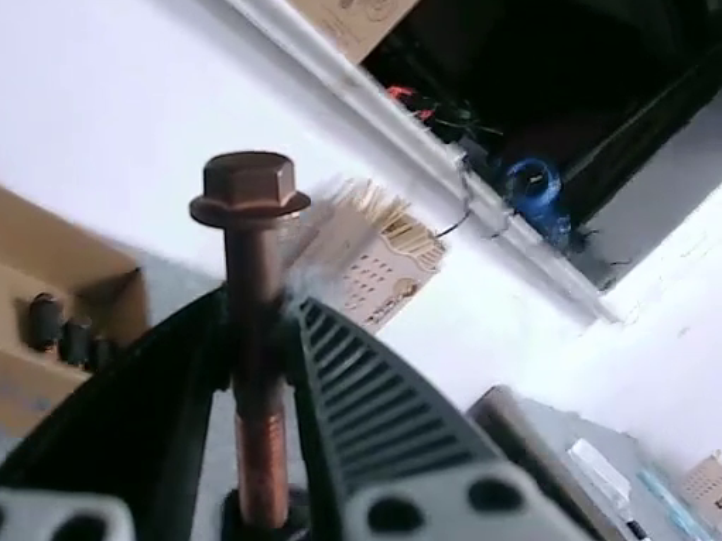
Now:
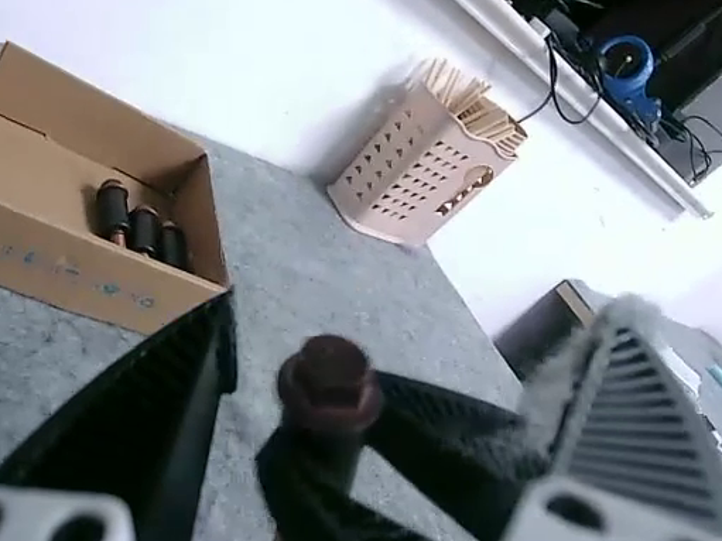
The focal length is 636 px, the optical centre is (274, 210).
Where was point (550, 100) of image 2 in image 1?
[466, 218]
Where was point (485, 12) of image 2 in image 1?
[402, 138]
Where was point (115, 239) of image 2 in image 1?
[47, 353]
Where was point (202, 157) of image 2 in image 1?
[136, 271]
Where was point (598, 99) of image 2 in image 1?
[508, 216]
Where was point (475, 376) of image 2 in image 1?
hidden
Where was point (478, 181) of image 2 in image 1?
[408, 291]
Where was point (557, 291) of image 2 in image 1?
[489, 398]
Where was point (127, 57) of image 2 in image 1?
[66, 173]
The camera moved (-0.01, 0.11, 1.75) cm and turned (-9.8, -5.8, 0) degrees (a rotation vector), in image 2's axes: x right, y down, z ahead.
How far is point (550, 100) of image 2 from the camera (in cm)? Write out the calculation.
Same point in image 1: (466, 218)
Lens distortion: small
With the camera's turn undone = (466, 218) rotated by (9.8, 5.8, 0) degrees = (542, 107)
Disparity in x = 542 - 550 = -8 px, too small to triangulate
Estimated depth: about 75.8 cm
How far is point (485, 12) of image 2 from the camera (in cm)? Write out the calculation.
Same point in image 1: (402, 138)
Lens distortion: small
With the camera's turn undone = (402, 138) rotated by (9.8, 5.8, 0) degrees = (477, 21)
Disparity in y = 21 - 12 = 9 px, too small to triangulate
Estimated depth: about 62.7 cm
